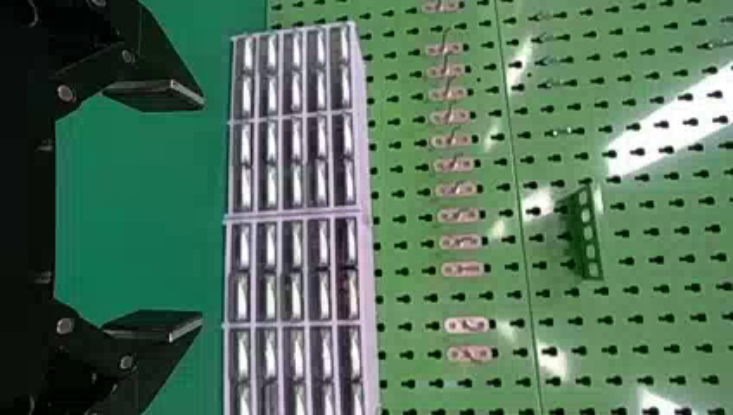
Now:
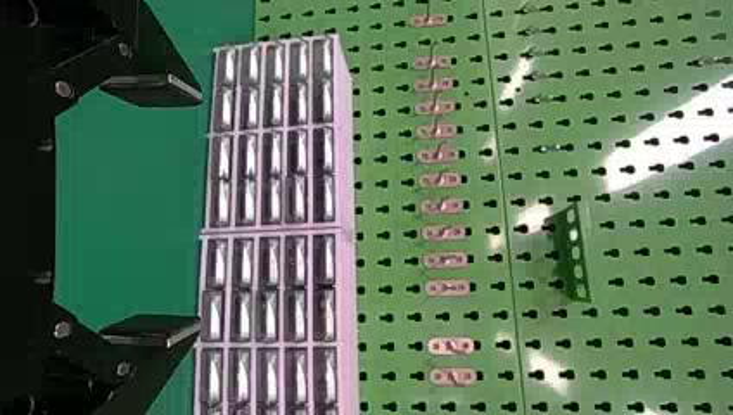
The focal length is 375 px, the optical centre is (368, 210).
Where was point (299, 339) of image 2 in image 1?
[324, 318]
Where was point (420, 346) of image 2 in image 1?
[437, 326]
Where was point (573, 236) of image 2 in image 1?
[584, 217]
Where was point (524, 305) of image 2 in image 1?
[538, 284]
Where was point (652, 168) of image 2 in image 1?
[662, 150]
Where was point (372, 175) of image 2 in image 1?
[387, 161]
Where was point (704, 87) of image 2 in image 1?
[714, 69]
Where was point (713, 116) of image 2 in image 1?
[722, 98]
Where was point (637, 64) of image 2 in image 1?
[647, 48]
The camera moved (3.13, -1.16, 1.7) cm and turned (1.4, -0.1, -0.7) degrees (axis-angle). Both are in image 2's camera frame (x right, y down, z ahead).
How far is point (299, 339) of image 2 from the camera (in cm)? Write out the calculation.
Same point in image 1: (324, 318)
Lens distortion: small
Without the rotation = (324, 318) rotated by (-1.4, 0.1, 0.7) degrees = (323, 327)
Disparity in x = 323 - 299 = 24 px
Pixels from centre = 323 - 368 = -45 px
Depth = (focal length · move right - pixels from centre · move ahead) / disparity = (375 · 3.13 - (-45) · 1.7) / 24 = (1173.75 - (-76.5)) / 24 = 1250.25 / 24 = 52.1 cm
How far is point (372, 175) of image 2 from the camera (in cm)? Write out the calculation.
Same point in image 1: (387, 161)
Lens distortion: small
Without the rotation = (387, 161) rotated by (-1.4, 0.1, 0.7) degrees = (388, 171)
Disparity in x = 388 - 372 = 16 px
Pixels from centre = 388 - 368 = 20 px
Depth = (focal length · move right - pixels from centre · move ahead) / disparity = (375 · 3.13 - 20 · 1.7) / 16 = (1173.75 - 34) / 16 = 1139.75 / 16 = 71.2 cm
